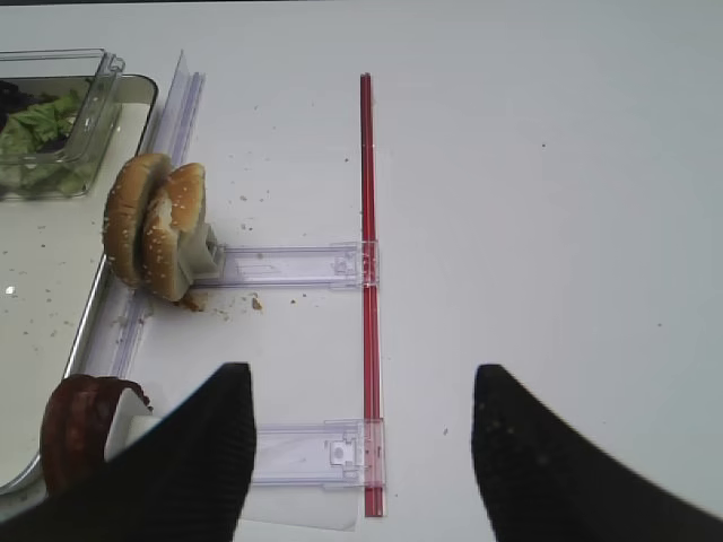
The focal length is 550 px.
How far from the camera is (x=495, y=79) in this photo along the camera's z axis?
532 millimetres

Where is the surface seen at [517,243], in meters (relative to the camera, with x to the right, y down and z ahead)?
(0.116, -0.008, 0.417)

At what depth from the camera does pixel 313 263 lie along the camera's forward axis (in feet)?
1.34

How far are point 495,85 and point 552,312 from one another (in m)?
0.25

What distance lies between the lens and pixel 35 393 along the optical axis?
35.0 centimetres

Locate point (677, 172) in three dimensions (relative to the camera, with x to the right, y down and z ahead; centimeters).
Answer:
(25.7, -6.7, 45.8)

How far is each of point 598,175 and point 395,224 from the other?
17.5cm

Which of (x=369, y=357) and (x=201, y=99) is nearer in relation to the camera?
(x=369, y=357)

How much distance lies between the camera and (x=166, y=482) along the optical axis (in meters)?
0.07

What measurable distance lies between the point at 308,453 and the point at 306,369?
0.05m

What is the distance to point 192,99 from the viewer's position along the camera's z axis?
1.697 feet

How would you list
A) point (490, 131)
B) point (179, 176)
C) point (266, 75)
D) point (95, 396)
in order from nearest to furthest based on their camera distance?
1. point (95, 396)
2. point (179, 176)
3. point (490, 131)
4. point (266, 75)

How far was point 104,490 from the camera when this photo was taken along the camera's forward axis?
0.07 meters

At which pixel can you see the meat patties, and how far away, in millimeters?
(83, 431), 274 millimeters

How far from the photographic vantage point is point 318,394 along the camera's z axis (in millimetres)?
348

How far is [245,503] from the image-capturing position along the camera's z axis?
312mm

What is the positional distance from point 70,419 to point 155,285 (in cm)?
9.5

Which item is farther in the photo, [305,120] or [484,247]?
[305,120]
